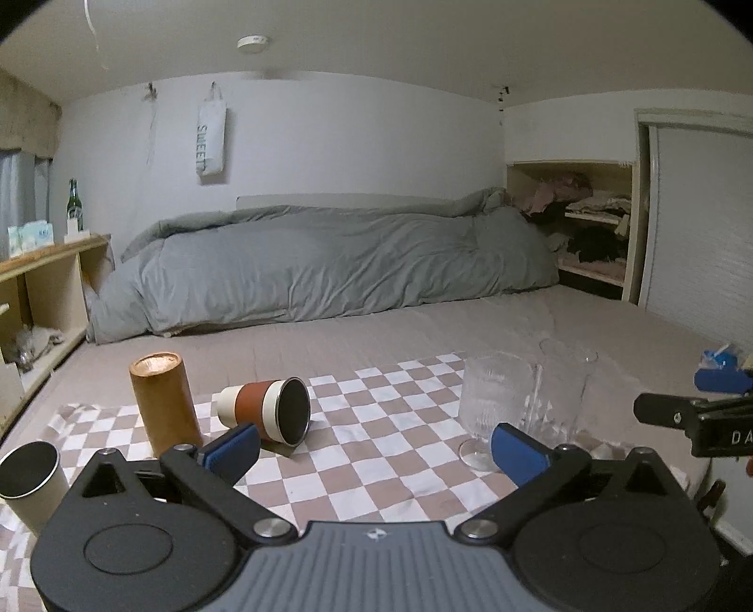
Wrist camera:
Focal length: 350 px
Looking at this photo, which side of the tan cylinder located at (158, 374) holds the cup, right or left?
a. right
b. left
a
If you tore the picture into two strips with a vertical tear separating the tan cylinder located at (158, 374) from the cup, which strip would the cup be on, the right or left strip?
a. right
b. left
a
